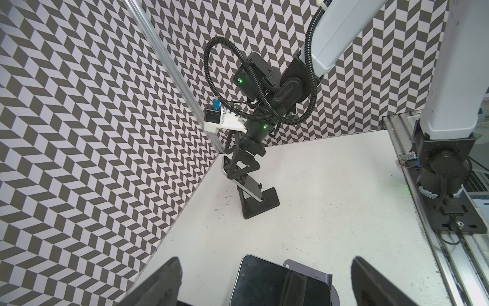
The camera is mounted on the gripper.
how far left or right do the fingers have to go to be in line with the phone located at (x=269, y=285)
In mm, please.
right by 10
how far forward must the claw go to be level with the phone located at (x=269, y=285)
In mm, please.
90
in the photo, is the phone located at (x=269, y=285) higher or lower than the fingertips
lower
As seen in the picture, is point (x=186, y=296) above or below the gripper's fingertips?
below
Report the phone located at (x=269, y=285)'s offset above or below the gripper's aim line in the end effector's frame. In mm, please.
down by 168
